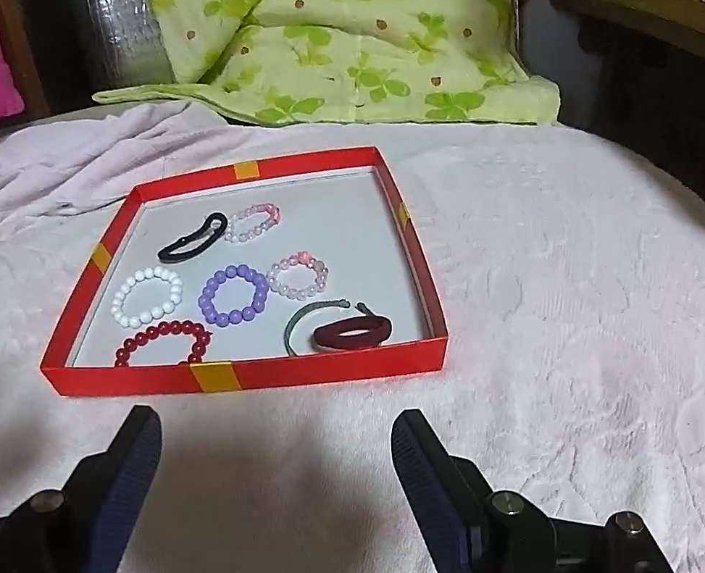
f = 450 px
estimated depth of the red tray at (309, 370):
25.4 centimetres
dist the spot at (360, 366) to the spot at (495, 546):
18.6 centimetres
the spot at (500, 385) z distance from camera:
26.1 centimetres
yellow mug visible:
N
